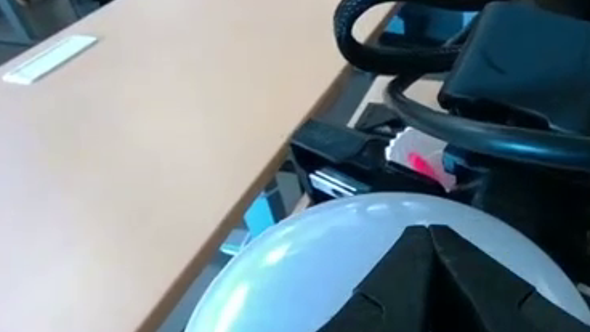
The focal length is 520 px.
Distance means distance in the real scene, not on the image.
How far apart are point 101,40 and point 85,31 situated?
0.244ft

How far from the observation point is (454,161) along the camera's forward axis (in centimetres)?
17.2

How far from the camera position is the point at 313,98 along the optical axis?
785 mm

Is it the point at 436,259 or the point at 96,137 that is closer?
the point at 436,259

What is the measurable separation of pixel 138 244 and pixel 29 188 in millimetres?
222

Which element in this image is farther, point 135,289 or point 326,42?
point 326,42

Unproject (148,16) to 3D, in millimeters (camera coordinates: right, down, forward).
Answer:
(-294, -307, 1127)

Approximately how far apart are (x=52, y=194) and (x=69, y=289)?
0.589ft

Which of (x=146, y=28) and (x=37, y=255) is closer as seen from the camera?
(x=37, y=255)

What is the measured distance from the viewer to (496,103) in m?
0.154

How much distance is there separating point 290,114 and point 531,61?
2.049 ft

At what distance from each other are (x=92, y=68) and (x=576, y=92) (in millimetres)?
978

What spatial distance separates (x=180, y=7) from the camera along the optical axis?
114.1 centimetres

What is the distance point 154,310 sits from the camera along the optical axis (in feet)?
1.856

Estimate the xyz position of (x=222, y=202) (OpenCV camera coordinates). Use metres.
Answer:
(-0.085, 0.045, 0.659)

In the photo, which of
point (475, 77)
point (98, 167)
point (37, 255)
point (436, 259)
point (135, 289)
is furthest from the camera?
point (98, 167)

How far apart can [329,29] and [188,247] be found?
50.0cm

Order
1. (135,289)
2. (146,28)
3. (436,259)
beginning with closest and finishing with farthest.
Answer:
1. (436,259)
2. (135,289)
3. (146,28)

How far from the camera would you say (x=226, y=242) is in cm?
66.1

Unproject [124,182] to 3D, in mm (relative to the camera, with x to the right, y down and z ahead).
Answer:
(-219, 21, 729)

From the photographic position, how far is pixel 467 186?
0.172 m

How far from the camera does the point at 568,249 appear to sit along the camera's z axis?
0.512ft

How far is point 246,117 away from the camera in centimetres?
78.6
